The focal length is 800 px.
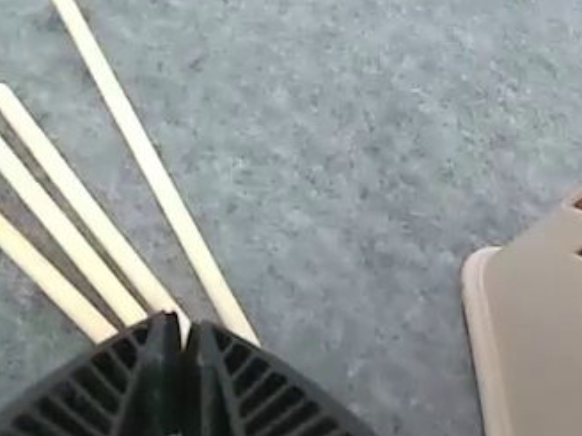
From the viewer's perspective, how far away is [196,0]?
0.874 ft

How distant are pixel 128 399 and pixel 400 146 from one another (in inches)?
7.22

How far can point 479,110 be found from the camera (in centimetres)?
30.7

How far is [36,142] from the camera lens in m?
0.207

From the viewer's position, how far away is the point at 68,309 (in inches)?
7.38

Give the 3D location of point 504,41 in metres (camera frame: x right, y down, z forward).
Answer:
(0.090, -0.075, 0.340)

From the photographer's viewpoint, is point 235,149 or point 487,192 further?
point 487,192

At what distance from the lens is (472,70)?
31.9 centimetres

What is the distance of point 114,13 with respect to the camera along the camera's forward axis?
0.246 metres

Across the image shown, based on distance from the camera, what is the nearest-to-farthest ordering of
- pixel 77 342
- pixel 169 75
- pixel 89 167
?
pixel 77 342, pixel 89 167, pixel 169 75

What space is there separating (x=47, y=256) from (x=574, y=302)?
0.443 ft

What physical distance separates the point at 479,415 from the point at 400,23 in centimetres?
15.5

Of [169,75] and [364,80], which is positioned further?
[364,80]

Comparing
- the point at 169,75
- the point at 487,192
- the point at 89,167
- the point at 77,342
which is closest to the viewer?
the point at 77,342

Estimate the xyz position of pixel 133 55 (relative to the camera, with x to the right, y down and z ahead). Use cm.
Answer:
(-4.8, -5.0, 24.1)

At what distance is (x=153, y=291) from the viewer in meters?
0.200

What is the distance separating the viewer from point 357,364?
8.71 inches

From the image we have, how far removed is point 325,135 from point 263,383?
15.6cm

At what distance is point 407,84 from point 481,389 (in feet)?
0.380

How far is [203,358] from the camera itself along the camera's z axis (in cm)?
12.3

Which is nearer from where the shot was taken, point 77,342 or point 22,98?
point 77,342

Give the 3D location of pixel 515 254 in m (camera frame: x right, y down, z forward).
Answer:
(0.066, 0.011, 0.239)

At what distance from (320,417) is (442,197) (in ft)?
0.581
